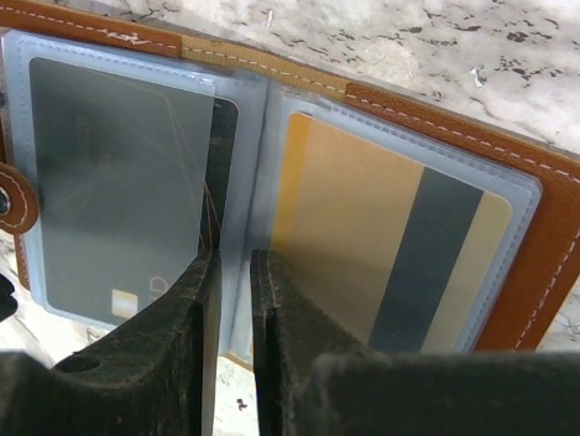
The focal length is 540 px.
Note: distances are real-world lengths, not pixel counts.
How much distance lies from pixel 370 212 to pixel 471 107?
3.2cm

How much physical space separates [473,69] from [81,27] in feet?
0.307

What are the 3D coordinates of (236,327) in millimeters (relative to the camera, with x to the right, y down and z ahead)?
(-17, 34, 170)

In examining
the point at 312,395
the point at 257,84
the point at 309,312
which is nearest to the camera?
the point at 312,395

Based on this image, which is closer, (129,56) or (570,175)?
(570,175)

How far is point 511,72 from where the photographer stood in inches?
4.10

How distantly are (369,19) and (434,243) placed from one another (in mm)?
50

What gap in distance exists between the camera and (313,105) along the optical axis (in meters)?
0.122

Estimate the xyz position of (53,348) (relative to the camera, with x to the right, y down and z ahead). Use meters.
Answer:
(-0.112, 0.062, 0.251)

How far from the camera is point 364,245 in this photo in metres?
0.129

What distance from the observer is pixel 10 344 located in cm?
27.5

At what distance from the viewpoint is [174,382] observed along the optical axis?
67 mm

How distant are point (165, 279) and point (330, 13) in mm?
90

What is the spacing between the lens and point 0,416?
31 mm

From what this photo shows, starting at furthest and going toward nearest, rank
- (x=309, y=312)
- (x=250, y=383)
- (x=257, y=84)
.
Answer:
(x=250, y=383) → (x=257, y=84) → (x=309, y=312)

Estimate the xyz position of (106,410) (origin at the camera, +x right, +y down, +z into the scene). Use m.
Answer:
(-0.015, 0.016, 0.044)

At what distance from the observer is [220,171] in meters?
0.137

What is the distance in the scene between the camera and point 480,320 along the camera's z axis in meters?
0.121

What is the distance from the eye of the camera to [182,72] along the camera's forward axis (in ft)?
0.414

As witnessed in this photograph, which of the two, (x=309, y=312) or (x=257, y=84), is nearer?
(x=309, y=312)

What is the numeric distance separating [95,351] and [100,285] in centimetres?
9.4

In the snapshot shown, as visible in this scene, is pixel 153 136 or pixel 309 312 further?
pixel 153 136

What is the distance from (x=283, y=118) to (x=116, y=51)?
0.045 meters
